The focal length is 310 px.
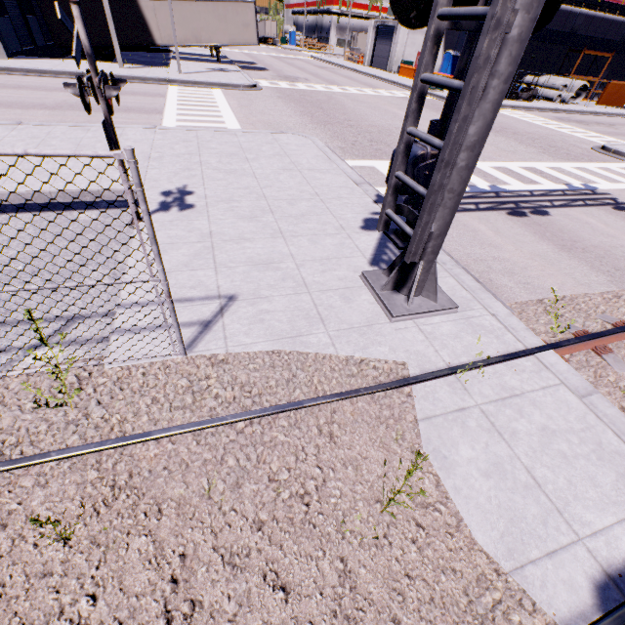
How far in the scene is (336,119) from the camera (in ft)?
50.8

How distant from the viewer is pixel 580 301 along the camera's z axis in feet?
18.0

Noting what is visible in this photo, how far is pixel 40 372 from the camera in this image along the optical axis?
10.4 feet

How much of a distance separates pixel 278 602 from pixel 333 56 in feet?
265

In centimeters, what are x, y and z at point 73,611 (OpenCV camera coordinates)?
(-144, 181, 189)

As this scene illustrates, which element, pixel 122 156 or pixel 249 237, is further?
pixel 249 237

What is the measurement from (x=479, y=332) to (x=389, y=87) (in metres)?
32.9

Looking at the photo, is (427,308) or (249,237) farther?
(249,237)

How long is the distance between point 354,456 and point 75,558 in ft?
6.87

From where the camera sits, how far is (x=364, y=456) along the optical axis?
2.80m

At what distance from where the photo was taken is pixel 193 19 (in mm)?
24562

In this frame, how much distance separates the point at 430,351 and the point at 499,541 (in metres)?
1.96

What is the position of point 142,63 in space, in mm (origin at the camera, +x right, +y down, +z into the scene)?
(-14945, -21797, 27406)

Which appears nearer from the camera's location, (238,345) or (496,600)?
(496,600)

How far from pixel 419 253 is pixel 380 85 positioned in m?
33.5

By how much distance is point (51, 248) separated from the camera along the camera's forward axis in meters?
5.36

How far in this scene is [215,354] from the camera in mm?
3545

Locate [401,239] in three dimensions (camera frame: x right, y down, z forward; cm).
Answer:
(168, -137, 588)

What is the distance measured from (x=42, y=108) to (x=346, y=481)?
53.6 feet

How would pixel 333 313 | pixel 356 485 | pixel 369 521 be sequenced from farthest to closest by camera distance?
pixel 333 313, pixel 356 485, pixel 369 521

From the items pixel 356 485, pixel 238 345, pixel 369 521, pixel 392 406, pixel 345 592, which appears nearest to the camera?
pixel 345 592

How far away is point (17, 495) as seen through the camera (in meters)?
2.29

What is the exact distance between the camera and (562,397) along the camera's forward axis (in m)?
3.56
